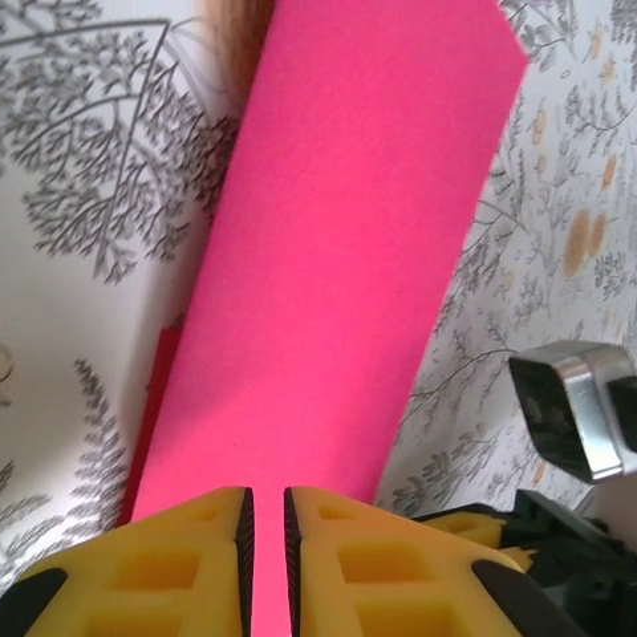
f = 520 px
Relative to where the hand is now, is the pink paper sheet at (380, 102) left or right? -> right
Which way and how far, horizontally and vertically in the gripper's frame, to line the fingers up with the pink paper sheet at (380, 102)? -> right: 27 millimetres; up: 65 millimetres
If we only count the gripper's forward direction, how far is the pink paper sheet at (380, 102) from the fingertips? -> 65 millimetres
